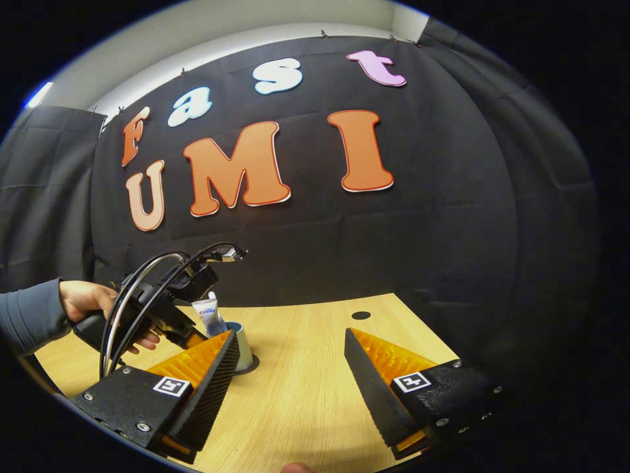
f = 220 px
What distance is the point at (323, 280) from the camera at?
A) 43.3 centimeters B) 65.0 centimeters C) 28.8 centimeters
B
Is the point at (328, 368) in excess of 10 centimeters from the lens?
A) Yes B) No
A
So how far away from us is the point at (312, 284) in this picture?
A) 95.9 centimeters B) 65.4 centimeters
B
